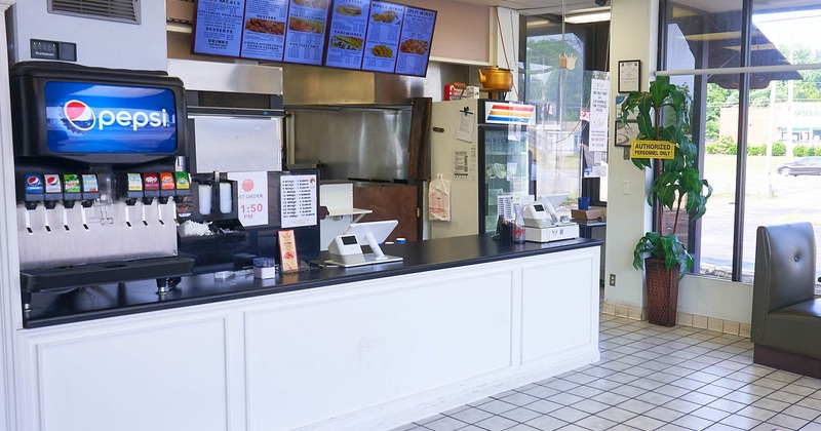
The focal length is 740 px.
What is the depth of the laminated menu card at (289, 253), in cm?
391.6
